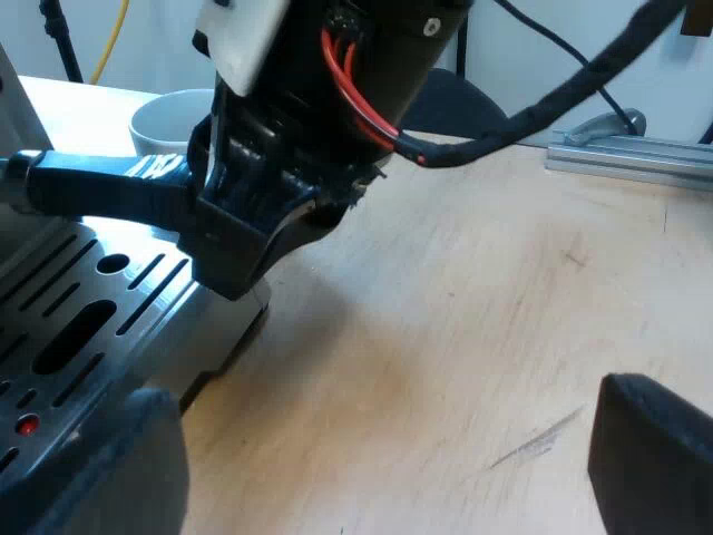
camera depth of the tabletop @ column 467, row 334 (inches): 17
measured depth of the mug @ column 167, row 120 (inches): 19
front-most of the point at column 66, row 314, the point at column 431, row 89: point at column 66, row 314
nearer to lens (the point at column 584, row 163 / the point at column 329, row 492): point at column 329, row 492
